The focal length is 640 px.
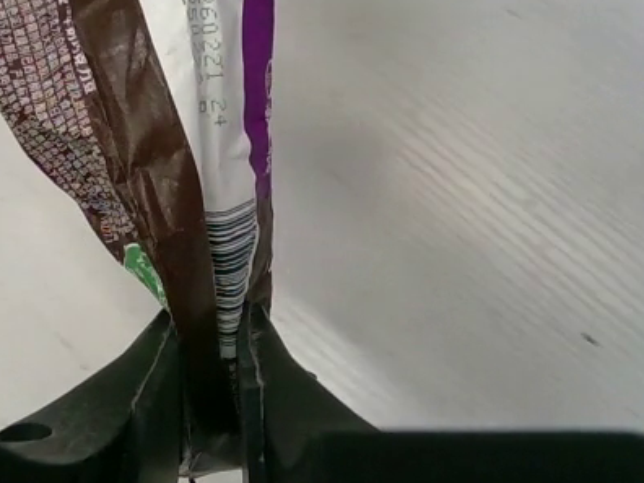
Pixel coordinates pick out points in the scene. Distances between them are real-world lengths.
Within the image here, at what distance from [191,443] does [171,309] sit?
2.9 cm

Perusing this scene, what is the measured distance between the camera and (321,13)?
0.827ft

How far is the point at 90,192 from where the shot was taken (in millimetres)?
112

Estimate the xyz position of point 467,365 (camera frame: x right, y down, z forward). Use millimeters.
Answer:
(52, 45, 240)

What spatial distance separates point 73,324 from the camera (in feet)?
0.89

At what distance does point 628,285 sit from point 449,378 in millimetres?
68

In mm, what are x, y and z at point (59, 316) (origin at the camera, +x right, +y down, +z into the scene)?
(-118, 34, 273)

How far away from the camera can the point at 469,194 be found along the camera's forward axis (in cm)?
24.1

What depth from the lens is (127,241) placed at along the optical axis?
0.377ft

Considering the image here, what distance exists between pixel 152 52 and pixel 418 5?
6.42 inches

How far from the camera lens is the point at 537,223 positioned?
0.774 ft

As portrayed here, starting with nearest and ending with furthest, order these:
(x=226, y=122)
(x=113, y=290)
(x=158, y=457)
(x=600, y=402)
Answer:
(x=158, y=457) < (x=226, y=122) < (x=600, y=402) < (x=113, y=290)

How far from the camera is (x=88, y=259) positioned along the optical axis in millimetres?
270

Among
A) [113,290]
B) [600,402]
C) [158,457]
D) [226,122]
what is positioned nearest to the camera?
[158,457]

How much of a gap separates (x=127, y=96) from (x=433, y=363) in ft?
0.56

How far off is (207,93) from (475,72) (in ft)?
0.51

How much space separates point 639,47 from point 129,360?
20.8cm

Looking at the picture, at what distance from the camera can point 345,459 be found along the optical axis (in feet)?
0.11

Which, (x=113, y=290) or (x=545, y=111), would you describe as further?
(x=113, y=290)

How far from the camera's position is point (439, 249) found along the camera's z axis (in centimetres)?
24.2

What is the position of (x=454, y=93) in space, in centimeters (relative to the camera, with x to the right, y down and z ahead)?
(4.8, -5.4, 24.2)

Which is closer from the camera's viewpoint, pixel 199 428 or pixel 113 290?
pixel 199 428

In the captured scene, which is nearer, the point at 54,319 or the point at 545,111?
the point at 545,111
